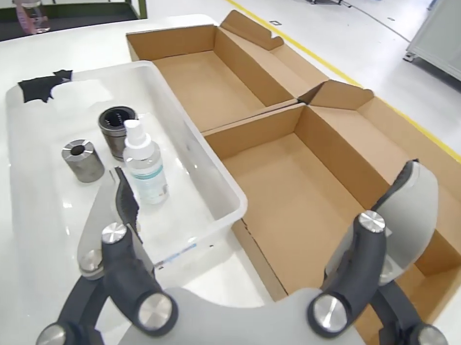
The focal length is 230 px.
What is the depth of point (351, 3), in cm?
363.1
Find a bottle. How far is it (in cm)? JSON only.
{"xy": [143, 155], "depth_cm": 25.1}
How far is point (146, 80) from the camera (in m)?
0.39
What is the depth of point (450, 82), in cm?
232.8
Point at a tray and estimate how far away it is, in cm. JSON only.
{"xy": [52, 204], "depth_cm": 29.8}
